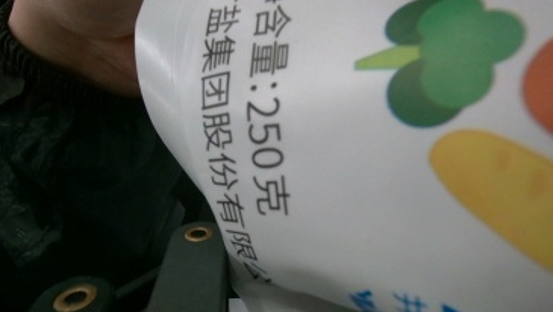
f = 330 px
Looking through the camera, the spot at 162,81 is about 8.0 centimetres away.
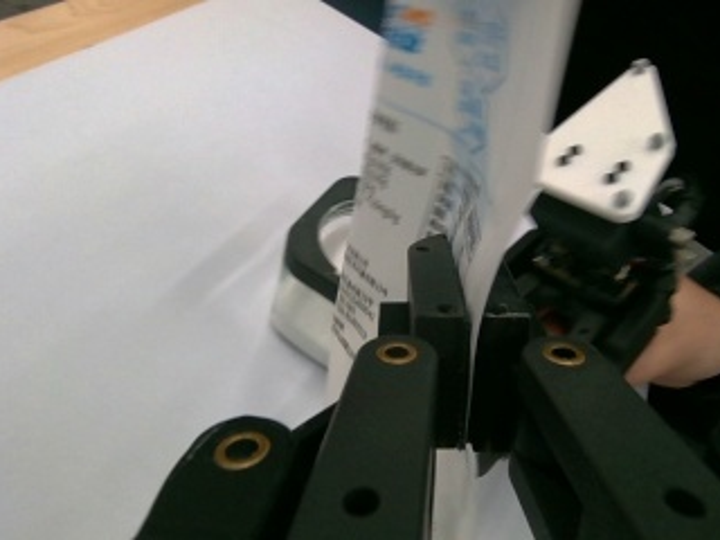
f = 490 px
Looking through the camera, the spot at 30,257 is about 28.9 centimetres away.
